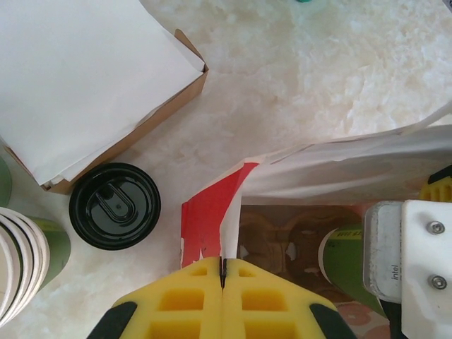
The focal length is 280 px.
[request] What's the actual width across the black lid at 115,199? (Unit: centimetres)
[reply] The black lid at 115,199 has a width of 8.9 cm.
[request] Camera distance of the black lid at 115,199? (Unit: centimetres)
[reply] The distance from the camera to the black lid at 115,199 is 29.4 cm.
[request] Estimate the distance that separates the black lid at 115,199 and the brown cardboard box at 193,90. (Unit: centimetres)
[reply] Measured point to point, the black lid at 115,199 and the brown cardboard box at 193,90 are 15.2 cm apart.
